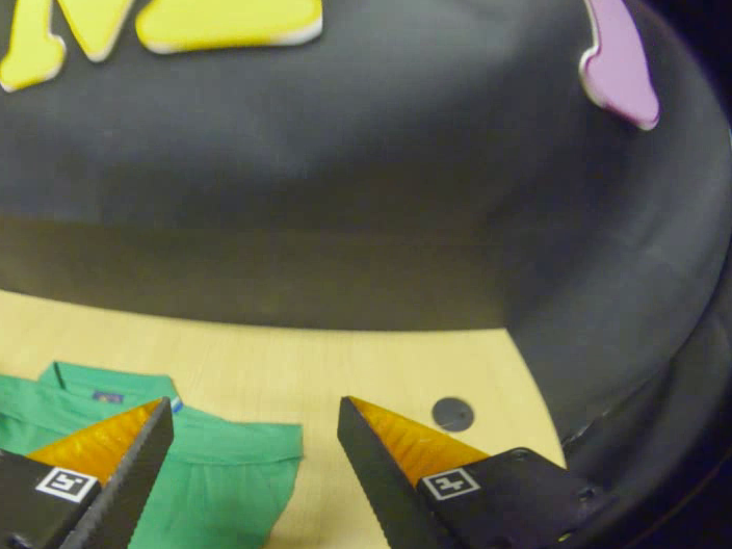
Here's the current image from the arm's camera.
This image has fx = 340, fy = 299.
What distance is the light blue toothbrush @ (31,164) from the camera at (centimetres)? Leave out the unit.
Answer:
light blue toothbrush not found
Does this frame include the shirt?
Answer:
yes
